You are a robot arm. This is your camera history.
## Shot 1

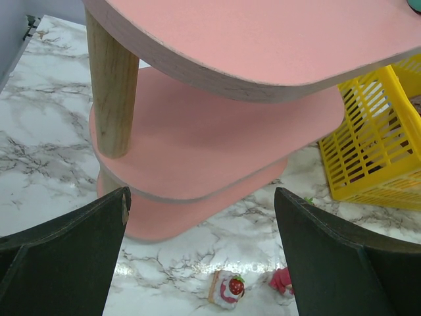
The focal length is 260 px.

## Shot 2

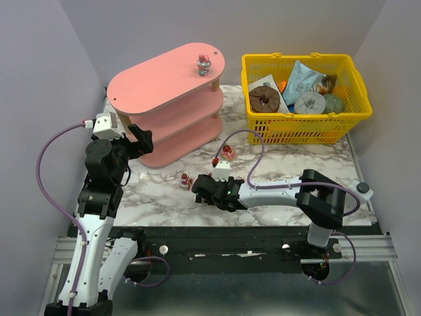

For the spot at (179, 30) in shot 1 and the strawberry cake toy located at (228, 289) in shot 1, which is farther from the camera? The strawberry cake toy located at (228, 289) in shot 1
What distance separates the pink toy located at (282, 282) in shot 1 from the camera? 0.412 metres
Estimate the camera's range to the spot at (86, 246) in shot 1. 0.099 metres
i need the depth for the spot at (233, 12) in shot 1 0.130 metres
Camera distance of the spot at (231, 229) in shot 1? 0.464 metres
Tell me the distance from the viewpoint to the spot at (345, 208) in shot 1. 0.575 metres
